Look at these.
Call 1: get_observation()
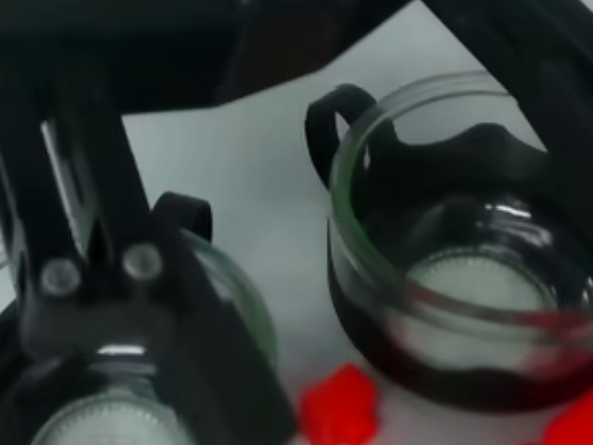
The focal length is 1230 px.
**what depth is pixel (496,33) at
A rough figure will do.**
~9 inches

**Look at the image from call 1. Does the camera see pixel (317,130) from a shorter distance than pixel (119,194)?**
no

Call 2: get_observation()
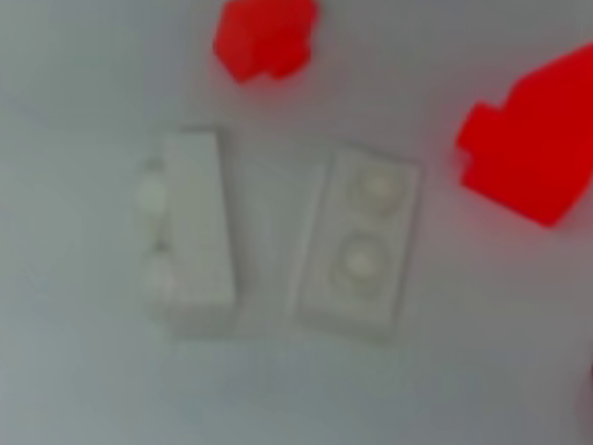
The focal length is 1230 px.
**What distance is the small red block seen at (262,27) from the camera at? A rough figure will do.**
~9 inches

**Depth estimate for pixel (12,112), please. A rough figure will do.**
~8 inches

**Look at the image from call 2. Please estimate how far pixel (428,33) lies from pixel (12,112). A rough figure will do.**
~3 inches

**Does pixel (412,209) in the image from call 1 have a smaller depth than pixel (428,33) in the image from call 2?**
no

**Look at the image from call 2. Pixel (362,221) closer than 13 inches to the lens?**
yes

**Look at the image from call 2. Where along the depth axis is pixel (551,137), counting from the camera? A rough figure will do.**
~9 inches

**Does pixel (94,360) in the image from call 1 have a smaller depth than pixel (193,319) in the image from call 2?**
no

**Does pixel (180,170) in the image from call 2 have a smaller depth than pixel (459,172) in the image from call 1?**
yes

